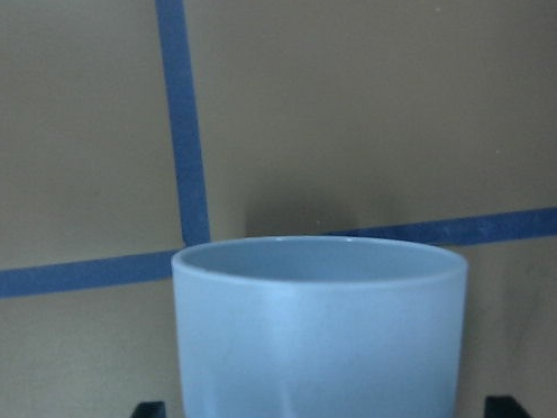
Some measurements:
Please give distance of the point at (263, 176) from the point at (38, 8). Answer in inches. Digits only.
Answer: 4.0
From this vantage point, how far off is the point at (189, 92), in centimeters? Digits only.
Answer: 18.6
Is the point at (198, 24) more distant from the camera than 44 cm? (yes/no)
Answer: No
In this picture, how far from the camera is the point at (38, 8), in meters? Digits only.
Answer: 0.188
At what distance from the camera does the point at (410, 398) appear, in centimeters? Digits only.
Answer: 11.7
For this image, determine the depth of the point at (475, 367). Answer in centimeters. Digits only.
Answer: 18.1
